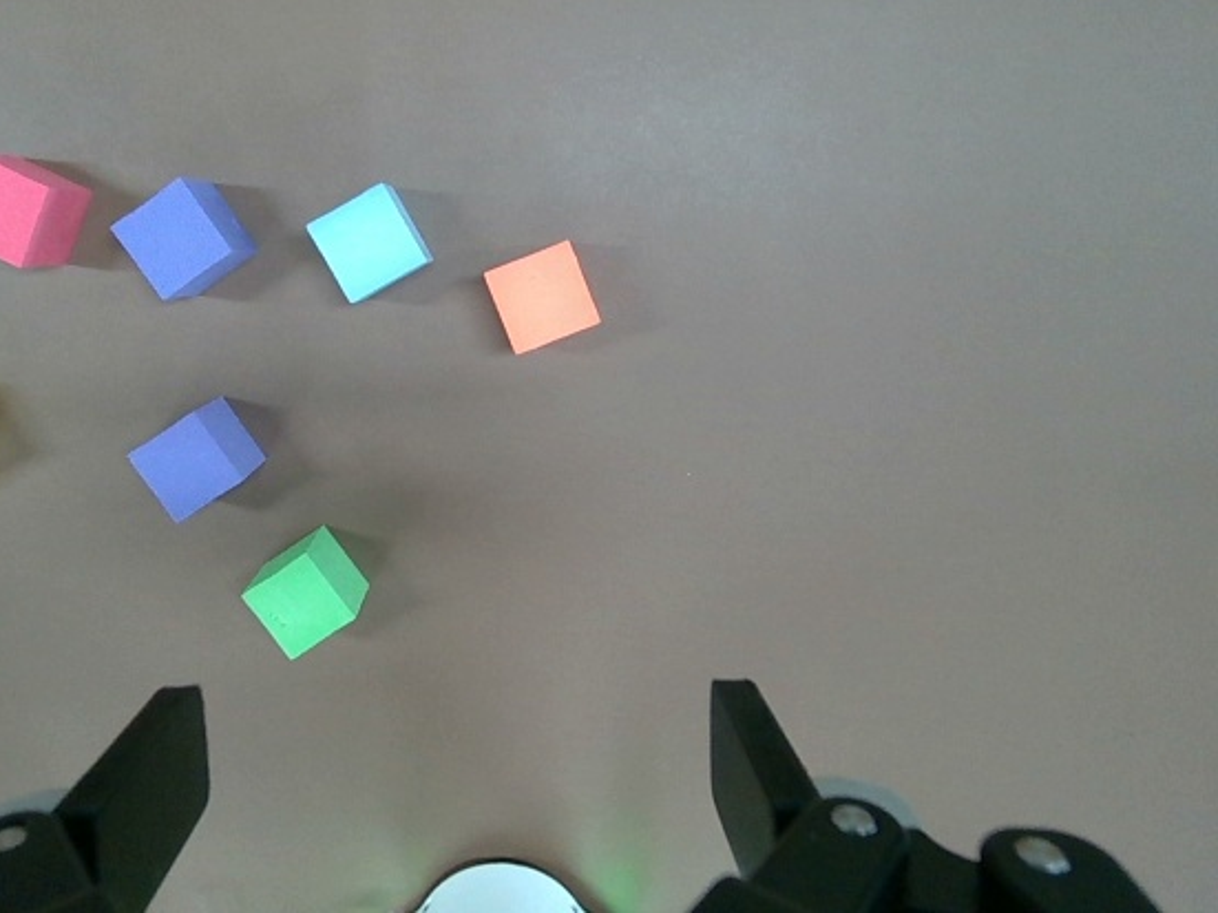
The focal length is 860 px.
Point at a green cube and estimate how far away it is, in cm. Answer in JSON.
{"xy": [306, 593], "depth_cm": 61.5}
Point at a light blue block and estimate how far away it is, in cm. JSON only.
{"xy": [370, 244], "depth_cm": 57.2}
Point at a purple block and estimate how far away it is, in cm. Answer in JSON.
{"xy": [204, 454], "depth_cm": 59.8}
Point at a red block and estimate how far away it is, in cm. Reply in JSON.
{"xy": [16, 211], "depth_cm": 57.0}
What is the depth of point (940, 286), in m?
0.628
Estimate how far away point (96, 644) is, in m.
0.689
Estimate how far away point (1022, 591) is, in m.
0.668
